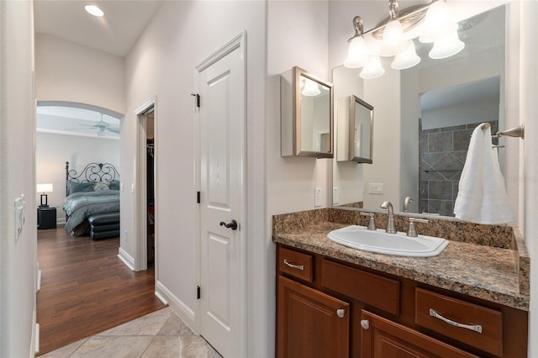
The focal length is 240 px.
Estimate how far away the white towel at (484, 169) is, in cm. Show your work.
Edge pixels: (480, 123), (508, 224)
Actual size ≈ 40.7 cm
Apparent size = √((508 - 480)² + (224 - 123)²) = 105 px
Depth = focal length · actual size / apparent size = 240 · 40.7 / 105 = 93.0 cm
